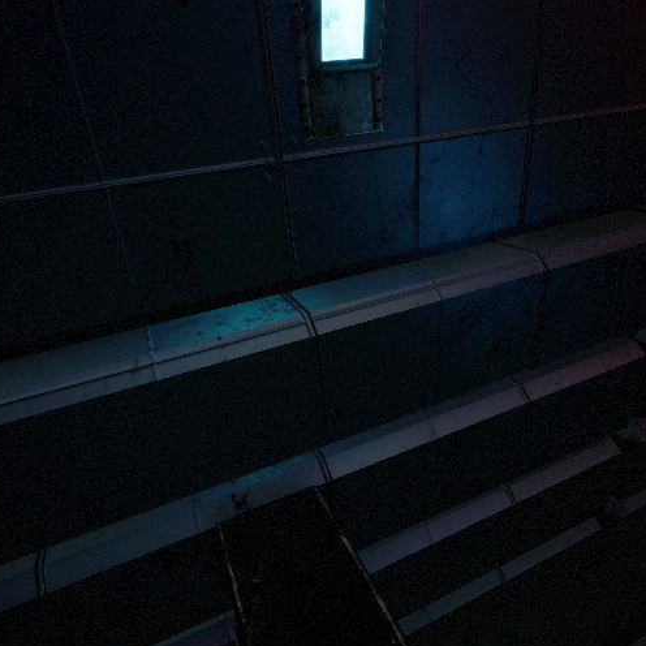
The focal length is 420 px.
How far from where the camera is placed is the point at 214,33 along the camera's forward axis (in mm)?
1577

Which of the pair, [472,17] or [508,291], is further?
[508,291]

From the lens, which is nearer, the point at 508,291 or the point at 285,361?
the point at 285,361

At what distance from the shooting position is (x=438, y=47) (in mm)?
1990

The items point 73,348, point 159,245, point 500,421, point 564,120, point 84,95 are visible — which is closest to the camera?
point 84,95

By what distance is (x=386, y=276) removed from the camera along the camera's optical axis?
244 centimetres

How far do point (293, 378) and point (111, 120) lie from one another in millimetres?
1363

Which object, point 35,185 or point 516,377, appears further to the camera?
point 516,377

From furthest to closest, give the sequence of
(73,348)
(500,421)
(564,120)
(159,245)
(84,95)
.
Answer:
(500,421) > (564,120) > (73,348) > (159,245) > (84,95)

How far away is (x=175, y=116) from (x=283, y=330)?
1.03 m

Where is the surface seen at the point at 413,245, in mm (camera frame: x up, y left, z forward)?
(431, -497, 2349)

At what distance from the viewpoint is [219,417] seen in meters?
1.98

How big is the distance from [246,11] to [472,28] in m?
1.12

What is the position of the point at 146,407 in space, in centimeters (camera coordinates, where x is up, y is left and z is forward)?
(-37, 78, 180)

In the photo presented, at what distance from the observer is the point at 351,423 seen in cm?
235

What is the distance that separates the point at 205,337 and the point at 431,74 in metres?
1.67

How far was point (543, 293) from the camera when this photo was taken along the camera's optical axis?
2620 millimetres

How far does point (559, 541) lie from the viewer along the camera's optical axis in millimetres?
4028

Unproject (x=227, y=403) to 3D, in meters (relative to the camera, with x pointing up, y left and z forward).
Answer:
(-0.38, 0.46, 1.97)

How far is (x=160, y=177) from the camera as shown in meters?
1.68

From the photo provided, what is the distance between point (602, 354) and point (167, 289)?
3147 millimetres

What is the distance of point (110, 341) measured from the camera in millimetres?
1959

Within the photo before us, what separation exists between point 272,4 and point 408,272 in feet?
4.84
